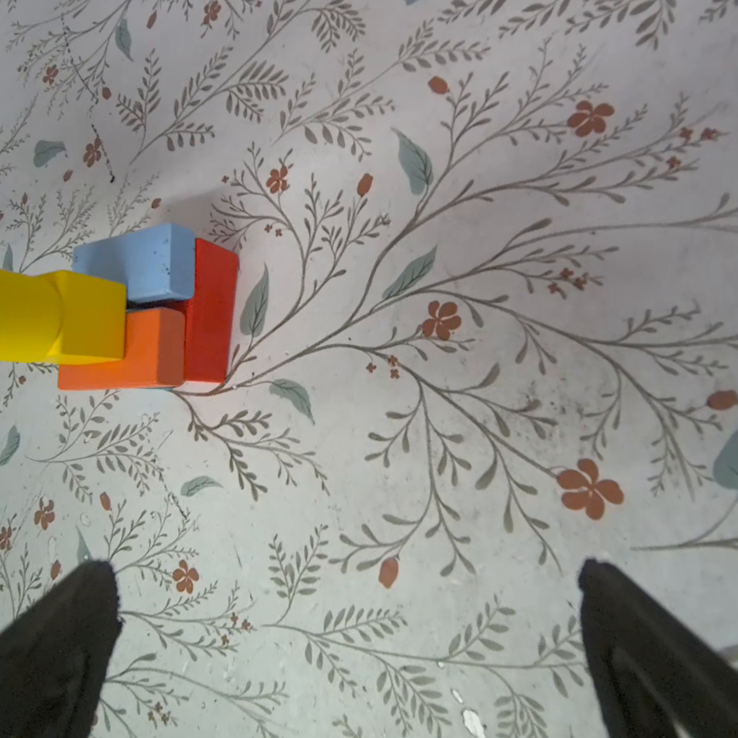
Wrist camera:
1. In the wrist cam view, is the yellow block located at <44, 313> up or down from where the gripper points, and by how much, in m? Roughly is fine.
0.01 meters up
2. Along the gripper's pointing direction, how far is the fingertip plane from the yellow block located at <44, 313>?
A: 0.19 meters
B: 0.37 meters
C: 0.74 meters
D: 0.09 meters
D
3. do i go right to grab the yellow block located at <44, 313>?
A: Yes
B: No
B
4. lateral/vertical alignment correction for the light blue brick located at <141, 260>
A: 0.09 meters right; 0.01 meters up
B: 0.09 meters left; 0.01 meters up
B
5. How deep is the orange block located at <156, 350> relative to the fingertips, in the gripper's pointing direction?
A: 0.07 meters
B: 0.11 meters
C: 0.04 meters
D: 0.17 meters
B
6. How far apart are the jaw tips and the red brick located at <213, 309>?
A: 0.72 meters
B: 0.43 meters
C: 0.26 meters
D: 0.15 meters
D
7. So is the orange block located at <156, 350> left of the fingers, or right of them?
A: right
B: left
B
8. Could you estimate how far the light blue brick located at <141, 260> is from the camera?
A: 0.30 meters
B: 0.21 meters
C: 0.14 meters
B
